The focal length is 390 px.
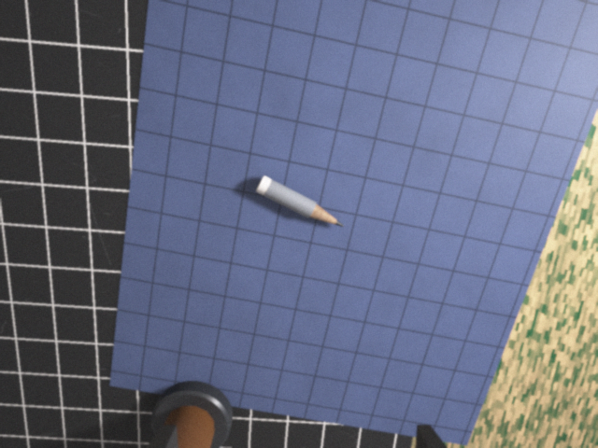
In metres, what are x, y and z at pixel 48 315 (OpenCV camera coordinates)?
(-0.274, 0.100, 0.429)

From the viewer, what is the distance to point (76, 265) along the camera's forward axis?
41.4 centimetres

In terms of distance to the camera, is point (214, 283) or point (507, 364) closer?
point (214, 283)

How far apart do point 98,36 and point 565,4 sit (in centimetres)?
42.4

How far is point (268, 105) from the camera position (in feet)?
1.227

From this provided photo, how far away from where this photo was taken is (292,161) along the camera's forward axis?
1.272ft

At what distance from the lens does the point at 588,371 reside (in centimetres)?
115.9

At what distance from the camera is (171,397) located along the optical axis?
17.07 inches

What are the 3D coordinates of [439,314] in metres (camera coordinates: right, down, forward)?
(0.155, 0.099, 0.432)

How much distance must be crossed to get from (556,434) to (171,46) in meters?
1.494

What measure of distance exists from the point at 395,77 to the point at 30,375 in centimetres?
51.0

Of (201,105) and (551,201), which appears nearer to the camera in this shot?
(201,105)

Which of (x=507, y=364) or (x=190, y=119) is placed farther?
(x=507, y=364)

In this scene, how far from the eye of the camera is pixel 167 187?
1.289ft

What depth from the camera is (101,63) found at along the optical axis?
0.364 metres

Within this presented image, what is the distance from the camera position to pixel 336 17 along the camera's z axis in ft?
1.164

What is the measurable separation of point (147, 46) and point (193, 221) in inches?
6.65
